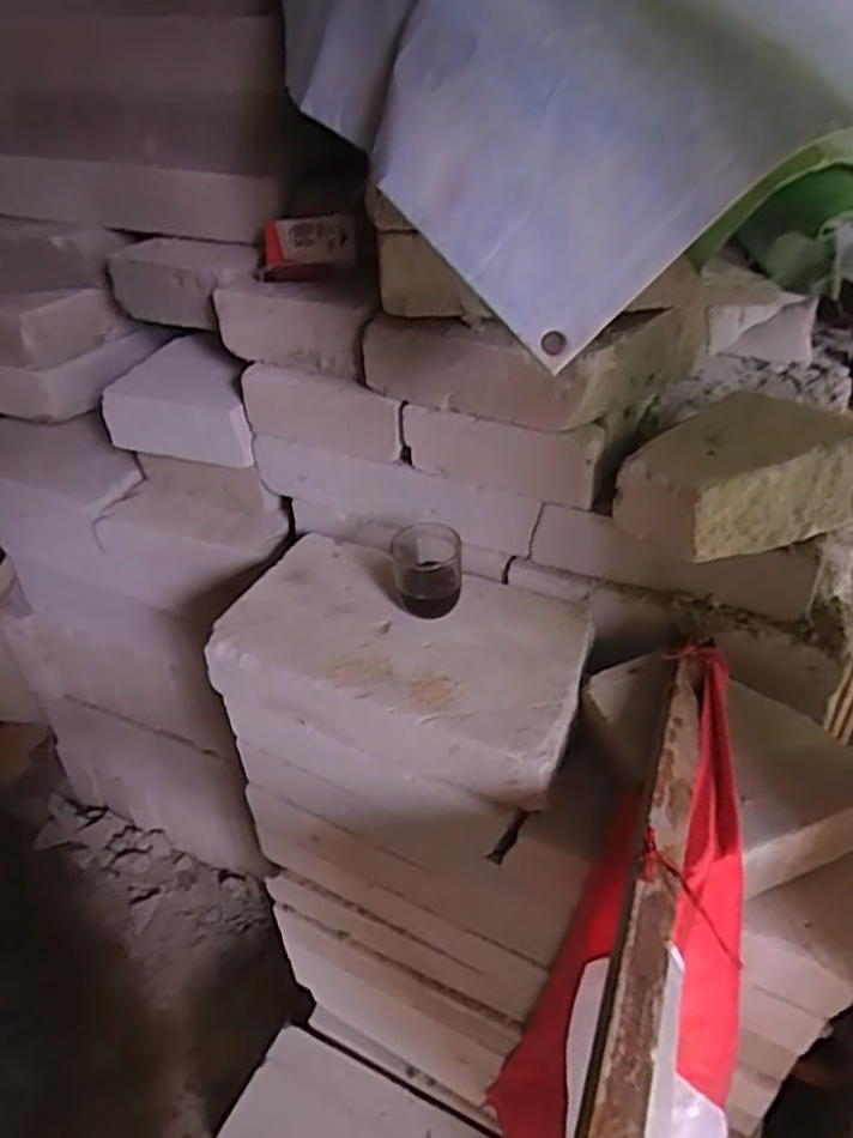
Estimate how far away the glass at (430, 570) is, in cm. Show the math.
Edge pixels: (426, 522), (426, 619)
Real size ≈ 9.4 cm
Apparent size = 619 - 522 = 97 px
Focal length ≈ 770 px
Depth = focal length × real size / apparent size = 770 × 9.4 / 97 = 74.6 cm
